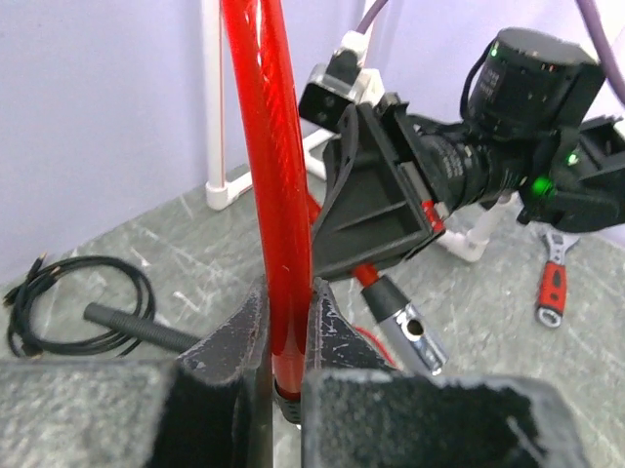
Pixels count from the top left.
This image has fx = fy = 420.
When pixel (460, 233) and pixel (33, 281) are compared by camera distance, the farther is pixel (460, 233).
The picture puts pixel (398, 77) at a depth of 92.9 centimeters.
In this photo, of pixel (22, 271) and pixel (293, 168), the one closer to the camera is pixel (293, 168).
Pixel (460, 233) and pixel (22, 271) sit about 65.2 centimeters from each other.
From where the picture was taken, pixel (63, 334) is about 49.5 centimeters away.
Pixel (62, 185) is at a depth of 53.6 centimeters.
